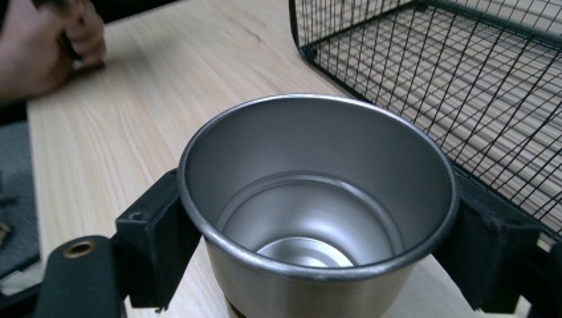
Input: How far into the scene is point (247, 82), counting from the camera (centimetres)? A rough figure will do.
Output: 31 centimetres
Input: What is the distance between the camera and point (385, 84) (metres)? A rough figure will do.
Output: 0.28 metres
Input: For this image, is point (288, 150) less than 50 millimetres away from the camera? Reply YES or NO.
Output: NO
